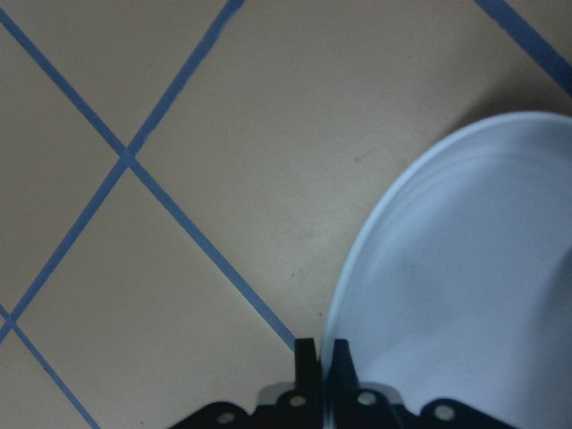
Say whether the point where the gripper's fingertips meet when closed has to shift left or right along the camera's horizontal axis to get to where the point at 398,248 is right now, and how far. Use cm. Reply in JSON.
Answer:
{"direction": "right", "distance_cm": 3.9}

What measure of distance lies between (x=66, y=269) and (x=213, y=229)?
0.525ft

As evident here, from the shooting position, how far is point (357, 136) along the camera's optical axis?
0.256 meters

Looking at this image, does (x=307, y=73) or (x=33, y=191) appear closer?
(x=307, y=73)

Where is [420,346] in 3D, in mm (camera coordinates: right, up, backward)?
(66, -66, -209)

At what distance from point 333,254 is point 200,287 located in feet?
0.368

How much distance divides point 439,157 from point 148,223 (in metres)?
0.232

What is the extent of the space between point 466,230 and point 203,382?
0.247 meters

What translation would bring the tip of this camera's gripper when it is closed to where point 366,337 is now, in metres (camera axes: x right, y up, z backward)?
(0.024, 0.001, -0.032)

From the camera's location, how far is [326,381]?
14.2 centimetres

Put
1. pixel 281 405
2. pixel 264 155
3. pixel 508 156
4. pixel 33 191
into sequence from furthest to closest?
pixel 33 191
pixel 264 155
pixel 508 156
pixel 281 405

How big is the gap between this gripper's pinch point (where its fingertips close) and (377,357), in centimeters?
4.7

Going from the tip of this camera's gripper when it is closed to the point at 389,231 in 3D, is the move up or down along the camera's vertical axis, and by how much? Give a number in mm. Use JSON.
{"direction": "up", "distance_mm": 50}

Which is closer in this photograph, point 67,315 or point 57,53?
point 57,53

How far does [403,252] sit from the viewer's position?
0.196 meters

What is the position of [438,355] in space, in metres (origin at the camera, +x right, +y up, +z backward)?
(0.078, -0.072, -0.215)

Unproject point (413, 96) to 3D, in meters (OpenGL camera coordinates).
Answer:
(0.073, 0.069, -0.241)

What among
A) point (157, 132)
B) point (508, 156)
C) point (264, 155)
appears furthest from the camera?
point (157, 132)

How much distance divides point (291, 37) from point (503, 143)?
142 millimetres

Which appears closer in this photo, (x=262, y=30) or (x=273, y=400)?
(x=273, y=400)

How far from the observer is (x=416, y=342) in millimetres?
207

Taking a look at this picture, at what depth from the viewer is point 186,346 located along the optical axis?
1.117 feet

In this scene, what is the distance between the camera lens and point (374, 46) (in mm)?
242

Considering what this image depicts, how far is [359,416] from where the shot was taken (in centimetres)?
10.6

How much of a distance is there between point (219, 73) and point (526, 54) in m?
0.183

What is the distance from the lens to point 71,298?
1.231ft

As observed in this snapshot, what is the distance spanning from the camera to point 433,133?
24.1cm
